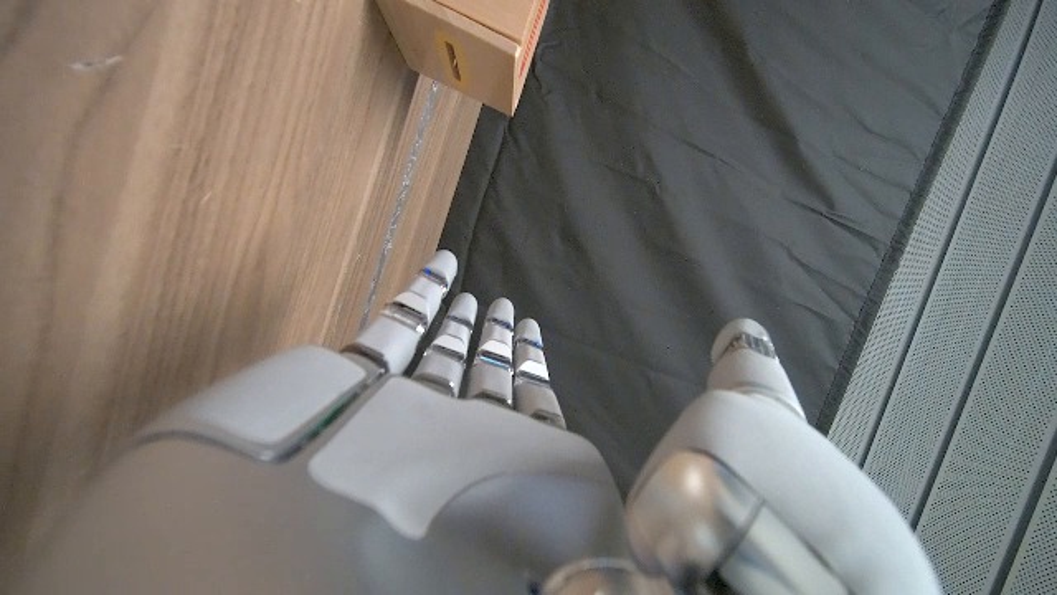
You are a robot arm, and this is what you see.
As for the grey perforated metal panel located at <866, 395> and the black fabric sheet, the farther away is the grey perforated metal panel.
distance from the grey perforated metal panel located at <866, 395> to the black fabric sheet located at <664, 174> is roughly 136.0 cm
